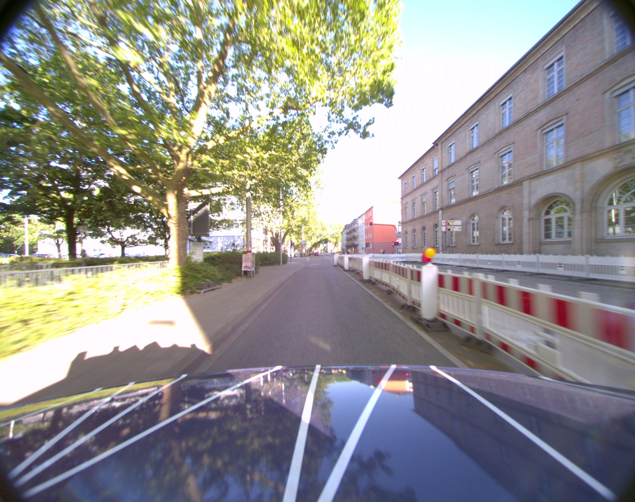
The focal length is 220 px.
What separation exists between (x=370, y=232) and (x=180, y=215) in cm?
5252

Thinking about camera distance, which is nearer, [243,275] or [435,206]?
[243,275]

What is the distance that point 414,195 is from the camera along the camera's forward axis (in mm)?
32424

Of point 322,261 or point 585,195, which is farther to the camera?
point 322,261

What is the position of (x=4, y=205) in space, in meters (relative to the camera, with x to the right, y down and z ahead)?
(-17.15, -2.60, 12.16)

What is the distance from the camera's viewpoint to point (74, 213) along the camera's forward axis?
14187 millimetres

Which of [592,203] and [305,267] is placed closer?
[592,203]

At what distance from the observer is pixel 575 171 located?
1175 cm

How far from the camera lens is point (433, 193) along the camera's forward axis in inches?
1062

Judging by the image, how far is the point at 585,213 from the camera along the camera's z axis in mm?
11268

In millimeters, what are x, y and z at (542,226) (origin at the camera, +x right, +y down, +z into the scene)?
(14028, -1665, 13983)

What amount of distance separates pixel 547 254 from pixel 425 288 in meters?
15.2

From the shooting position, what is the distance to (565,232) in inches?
499

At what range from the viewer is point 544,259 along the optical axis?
11432 millimetres

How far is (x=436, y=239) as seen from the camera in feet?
88.2

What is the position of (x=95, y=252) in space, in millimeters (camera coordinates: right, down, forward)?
(-51362, -148, 51338)

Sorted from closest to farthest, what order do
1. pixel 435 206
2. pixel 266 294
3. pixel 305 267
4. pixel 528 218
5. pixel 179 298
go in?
pixel 179 298, pixel 266 294, pixel 528 218, pixel 305 267, pixel 435 206

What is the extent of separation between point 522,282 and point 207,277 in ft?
47.4

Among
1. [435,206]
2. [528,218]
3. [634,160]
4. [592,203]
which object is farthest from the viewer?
[435,206]

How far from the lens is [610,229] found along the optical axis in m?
10.8

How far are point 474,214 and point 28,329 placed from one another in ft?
80.7

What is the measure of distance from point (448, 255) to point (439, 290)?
18292mm

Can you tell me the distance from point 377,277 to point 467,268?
13.0 m
